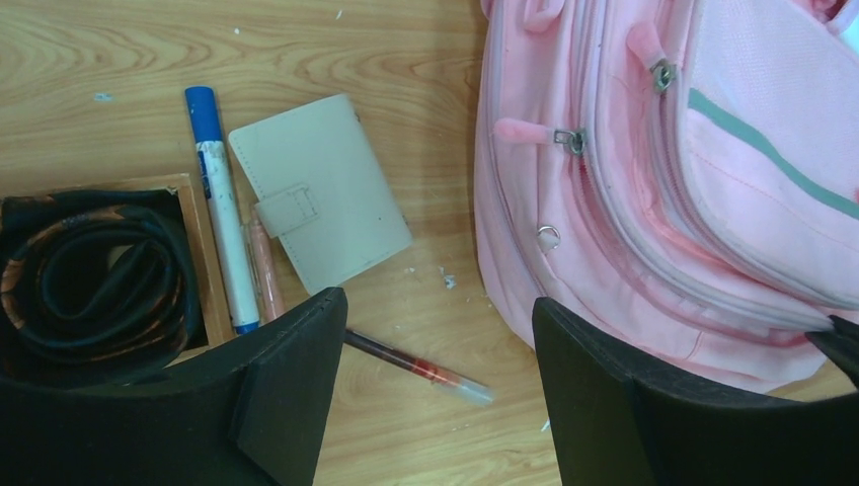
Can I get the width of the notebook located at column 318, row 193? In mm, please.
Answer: approximately 78 millimetres
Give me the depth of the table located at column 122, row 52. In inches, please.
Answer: approximately 9.6 inches
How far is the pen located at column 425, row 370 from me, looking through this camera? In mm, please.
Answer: approximately 297 millimetres
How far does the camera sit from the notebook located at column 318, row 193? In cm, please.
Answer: approximately 26.0 centimetres
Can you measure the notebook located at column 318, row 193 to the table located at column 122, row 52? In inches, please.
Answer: approximately 5.3 inches
